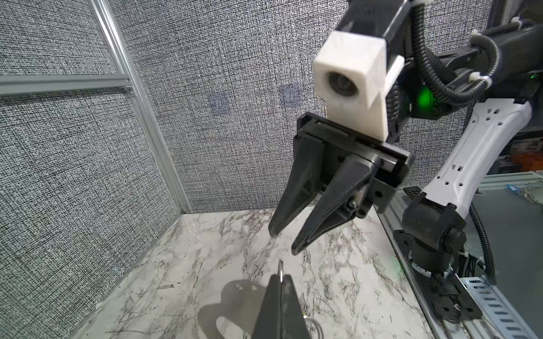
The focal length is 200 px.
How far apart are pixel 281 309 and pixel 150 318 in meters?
0.51

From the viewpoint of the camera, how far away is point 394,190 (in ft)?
0.49

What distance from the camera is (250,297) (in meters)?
0.42

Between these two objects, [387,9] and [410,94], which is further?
[410,94]

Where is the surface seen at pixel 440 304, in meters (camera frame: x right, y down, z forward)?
(0.293, 0.219, 0.323)

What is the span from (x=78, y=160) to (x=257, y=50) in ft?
1.78

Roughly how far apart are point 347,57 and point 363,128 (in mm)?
74

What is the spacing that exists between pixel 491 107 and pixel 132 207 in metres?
0.90

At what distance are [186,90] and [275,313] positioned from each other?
0.71 m

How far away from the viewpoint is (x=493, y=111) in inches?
12.33

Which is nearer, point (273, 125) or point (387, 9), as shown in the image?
point (387, 9)

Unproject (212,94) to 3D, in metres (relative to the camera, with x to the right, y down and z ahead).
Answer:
(-0.190, -0.226, 0.650)

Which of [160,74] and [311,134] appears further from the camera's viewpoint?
[160,74]

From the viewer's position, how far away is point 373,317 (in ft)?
1.11

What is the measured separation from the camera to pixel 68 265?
476 mm

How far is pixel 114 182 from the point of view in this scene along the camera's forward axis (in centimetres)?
59.9

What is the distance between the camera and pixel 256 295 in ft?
1.38

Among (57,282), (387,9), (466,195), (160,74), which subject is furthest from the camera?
(160,74)

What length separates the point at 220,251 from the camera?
1.839 ft

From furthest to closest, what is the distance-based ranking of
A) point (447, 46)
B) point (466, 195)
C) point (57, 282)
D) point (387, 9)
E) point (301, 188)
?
point (447, 46) > point (57, 282) > point (466, 195) > point (301, 188) > point (387, 9)

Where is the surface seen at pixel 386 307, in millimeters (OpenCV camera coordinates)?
(213, 239, 348)

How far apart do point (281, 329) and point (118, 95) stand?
0.78 metres

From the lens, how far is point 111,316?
1.481ft
